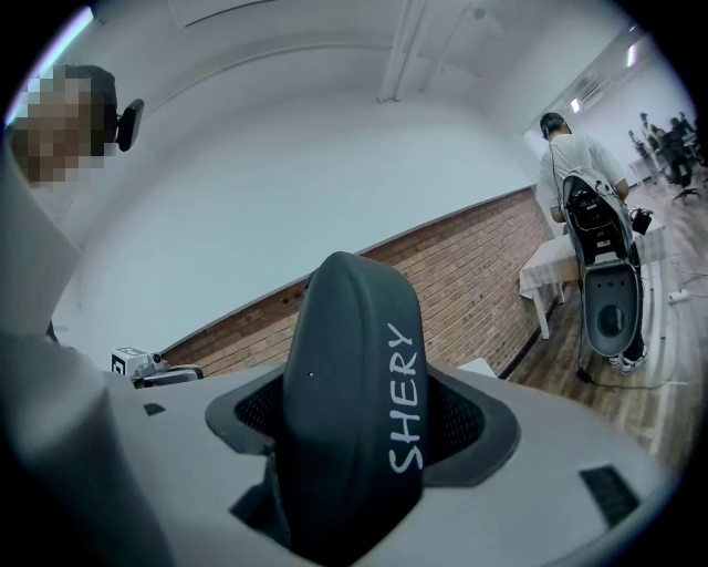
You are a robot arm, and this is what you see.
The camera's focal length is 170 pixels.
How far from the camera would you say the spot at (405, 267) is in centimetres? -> 103.9 cm.
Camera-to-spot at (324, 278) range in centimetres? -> 9.7 cm.
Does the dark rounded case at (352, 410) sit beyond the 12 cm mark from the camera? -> No.
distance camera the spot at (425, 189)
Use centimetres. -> 100.1 cm.
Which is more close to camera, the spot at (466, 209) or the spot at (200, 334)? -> The spot at (200, 334).
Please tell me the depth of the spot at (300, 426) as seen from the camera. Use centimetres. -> 5.7 cm.
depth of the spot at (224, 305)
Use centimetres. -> 74.0 cm.
